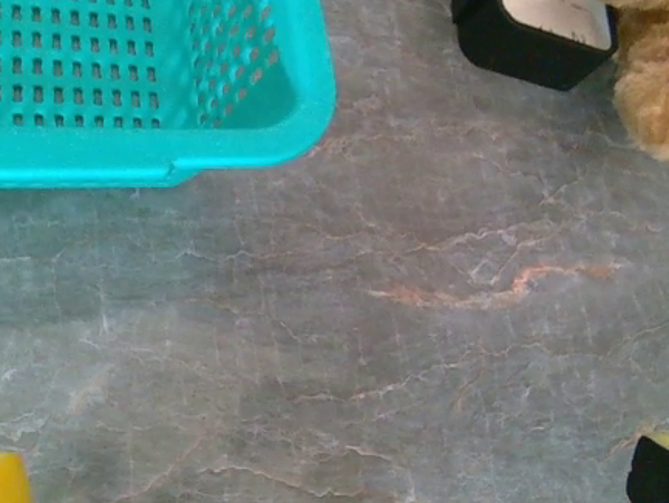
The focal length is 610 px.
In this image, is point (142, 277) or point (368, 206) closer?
point (142, 277)

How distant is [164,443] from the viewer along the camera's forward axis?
26.0cm

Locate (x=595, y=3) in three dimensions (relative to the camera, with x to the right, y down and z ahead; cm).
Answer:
(17.8, -16.9, 41.4)

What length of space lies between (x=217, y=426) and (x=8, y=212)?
133mm

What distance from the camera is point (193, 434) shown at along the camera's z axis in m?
0.266

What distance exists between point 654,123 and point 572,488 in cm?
20.6

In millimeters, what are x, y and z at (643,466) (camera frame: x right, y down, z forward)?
(47, 32, 93)

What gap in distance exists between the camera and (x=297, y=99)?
215mm

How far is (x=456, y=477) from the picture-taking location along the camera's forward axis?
30.6 cm

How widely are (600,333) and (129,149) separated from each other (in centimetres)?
30.1

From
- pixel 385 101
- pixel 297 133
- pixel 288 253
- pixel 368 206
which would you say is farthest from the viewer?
pixel 385 101

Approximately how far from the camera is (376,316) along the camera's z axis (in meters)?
0.317

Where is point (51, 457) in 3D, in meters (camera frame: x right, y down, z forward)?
(-0.114, 0.083, 0.243)

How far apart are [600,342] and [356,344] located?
16.0cm

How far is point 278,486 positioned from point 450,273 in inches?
5.80

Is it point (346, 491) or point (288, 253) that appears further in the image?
point (288, 253)

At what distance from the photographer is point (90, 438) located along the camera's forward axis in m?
0.250

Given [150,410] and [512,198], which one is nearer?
[150,410]

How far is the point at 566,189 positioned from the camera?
0.398 m

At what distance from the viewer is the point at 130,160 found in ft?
0.599

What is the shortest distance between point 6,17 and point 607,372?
0.379 metres

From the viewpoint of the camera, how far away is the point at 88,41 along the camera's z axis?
0.301 m

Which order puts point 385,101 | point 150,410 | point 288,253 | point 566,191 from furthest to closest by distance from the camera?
1. point 566,191
2. point 385,101
3. point 288,253
4. point 150,410
